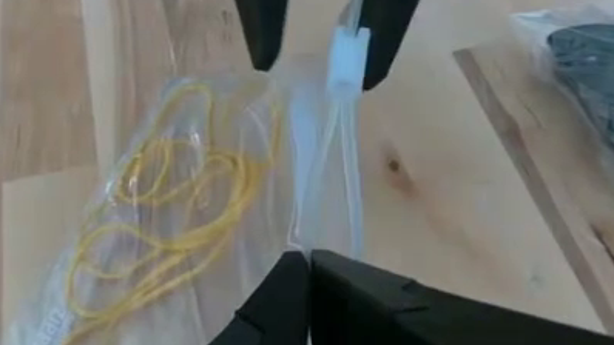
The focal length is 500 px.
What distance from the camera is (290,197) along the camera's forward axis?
21.3 centimetres

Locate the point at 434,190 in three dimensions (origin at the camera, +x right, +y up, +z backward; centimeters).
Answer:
(5.3, -0.8, -21.9)

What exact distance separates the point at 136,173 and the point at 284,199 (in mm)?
67

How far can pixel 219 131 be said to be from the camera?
0.746ft

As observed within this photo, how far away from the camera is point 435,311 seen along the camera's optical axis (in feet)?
0.216

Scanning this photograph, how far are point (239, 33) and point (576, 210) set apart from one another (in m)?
0.175

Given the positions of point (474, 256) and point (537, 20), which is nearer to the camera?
point (474, 256)

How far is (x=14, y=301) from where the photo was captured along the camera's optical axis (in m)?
0.184

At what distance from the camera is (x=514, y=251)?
0.680 feet

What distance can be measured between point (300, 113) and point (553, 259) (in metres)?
0.121

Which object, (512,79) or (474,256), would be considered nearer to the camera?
(474,256)

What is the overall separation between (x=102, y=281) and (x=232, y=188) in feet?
0.214

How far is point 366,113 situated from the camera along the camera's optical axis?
0.774ft

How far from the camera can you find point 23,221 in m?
0.201

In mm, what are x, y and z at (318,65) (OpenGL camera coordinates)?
(5, 52, -248)

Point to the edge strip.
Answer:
(347,56)

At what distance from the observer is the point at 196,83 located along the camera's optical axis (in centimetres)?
24.0

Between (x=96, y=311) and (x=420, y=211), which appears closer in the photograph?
(x=96, y=311)
